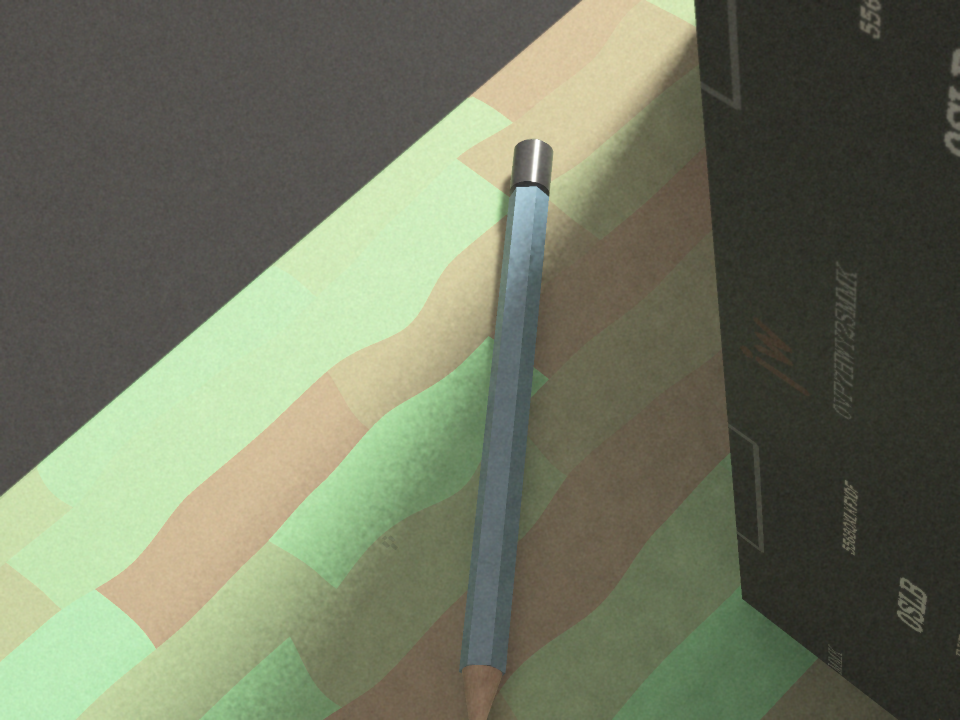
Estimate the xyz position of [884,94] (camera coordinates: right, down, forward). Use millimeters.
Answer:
(37, -24, 160)

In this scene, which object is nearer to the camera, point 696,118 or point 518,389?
point 518,389

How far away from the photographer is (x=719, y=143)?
189 millimetres

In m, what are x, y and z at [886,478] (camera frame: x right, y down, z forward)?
(0.050, 0.015, 0.217)

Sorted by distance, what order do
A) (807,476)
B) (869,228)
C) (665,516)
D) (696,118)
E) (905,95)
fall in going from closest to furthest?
(905,95)
(869,228)
(807,476)
(665,516)
(696,118)

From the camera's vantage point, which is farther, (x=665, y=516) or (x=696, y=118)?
(x=696, y=118)

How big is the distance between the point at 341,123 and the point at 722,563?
1.037 metres

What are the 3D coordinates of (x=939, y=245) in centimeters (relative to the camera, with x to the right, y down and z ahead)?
(4.5, -1.1, 17.1)

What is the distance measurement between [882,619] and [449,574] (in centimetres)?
8.2

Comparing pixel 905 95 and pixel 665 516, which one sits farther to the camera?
pixel 665 516

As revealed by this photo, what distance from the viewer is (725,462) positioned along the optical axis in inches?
12.10

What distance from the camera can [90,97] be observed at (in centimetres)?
135.7

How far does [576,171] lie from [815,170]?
170 millimetres

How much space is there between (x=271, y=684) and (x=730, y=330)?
0.119 m

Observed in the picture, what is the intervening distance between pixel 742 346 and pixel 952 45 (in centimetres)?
7.8

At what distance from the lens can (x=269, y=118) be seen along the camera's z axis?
131.6cm

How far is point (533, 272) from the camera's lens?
0.328 m

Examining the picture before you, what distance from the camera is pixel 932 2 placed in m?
0.146

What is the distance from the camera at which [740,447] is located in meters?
0.246

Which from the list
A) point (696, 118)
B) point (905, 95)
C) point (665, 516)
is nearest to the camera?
point (905, 95)

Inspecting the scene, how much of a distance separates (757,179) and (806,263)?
12 millimetres

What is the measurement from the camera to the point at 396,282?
33.9cm

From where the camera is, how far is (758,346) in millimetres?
218
